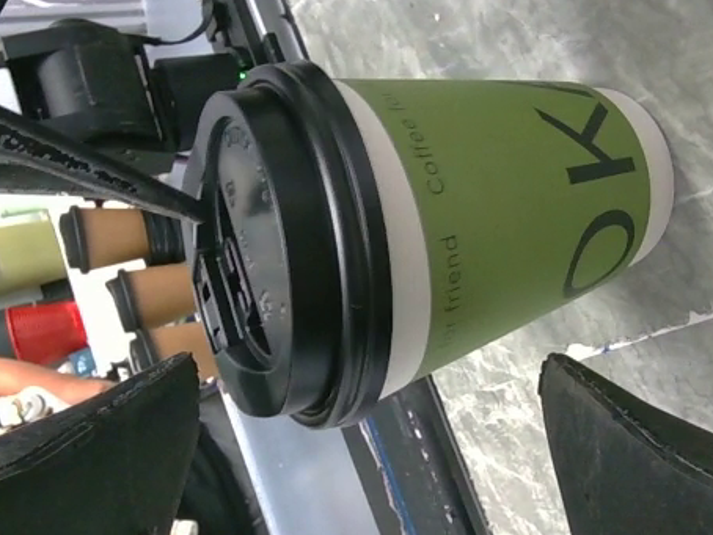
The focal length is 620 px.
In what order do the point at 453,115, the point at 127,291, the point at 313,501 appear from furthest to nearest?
the point at 127,291 > the point at 313,501 > the point at 453,115

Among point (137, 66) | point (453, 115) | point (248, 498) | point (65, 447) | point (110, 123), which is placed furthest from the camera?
point (248, 498)

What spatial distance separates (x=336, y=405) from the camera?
131 millimetres

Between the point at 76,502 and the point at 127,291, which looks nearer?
the point at 76,502

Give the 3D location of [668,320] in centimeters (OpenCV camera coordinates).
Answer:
(9.8, 1.7, 18.8)

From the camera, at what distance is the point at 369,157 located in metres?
0.12

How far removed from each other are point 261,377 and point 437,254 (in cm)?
5.2

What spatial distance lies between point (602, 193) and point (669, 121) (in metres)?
0.04

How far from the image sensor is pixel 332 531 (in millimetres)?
564

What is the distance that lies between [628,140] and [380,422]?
28.1cm

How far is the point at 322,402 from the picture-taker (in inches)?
5.33

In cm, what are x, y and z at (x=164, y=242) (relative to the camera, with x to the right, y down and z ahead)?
(-24.2, -3.1, 79.7)

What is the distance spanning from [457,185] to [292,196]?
0.118 ft

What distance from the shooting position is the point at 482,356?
0.29 metres

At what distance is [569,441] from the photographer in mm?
123

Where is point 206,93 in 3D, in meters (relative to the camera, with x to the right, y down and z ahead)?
(-0.098, -0.114, 0.414)

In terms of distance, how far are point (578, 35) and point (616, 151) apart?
0.180ft

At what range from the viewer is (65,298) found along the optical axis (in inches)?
97.87

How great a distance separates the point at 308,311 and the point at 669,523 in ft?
0.23

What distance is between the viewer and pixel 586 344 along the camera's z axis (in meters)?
0.22

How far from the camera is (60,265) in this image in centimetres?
243.2

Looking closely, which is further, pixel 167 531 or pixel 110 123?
pixel 110 123

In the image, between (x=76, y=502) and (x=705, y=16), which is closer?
(x=76, y=502)
